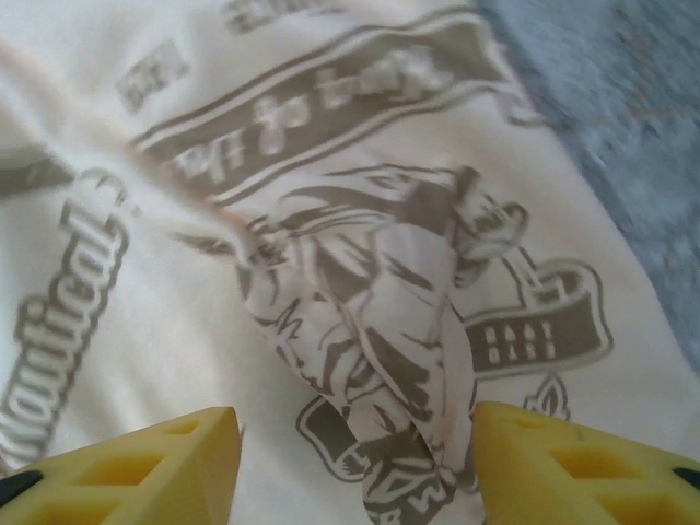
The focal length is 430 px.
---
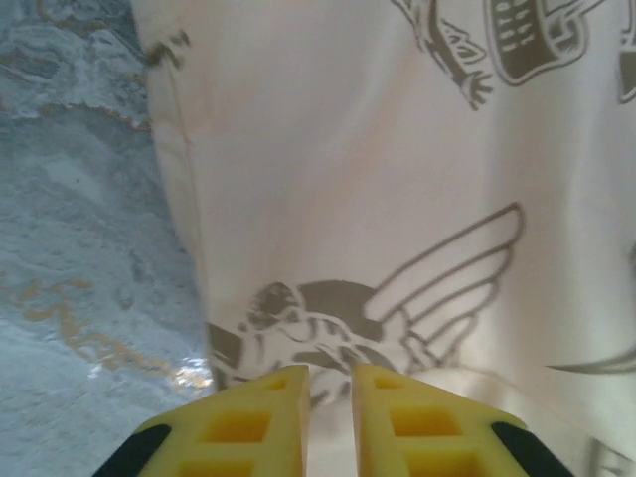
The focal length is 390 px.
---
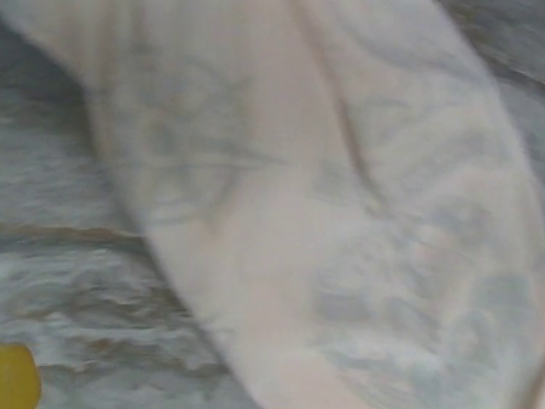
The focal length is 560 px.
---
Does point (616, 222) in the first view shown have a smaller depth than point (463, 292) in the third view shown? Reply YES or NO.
YES.
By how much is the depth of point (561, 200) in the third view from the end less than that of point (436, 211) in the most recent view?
18.8 centimetres.
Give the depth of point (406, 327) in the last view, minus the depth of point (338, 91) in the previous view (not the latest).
16.7 centimetres.
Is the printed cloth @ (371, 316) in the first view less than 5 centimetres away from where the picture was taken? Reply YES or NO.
NO.
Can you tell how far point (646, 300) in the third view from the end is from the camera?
10.7 centimetres.
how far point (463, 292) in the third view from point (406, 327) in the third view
3.8 centimetres.
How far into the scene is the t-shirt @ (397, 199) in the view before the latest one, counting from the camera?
12.5 centimetres.
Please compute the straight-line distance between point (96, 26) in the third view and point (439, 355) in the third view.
22.0 centimetres.
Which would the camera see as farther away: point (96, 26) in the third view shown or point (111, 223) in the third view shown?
Point (111, 223) in the third view shown.
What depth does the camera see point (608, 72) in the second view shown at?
12.9 centimetres.
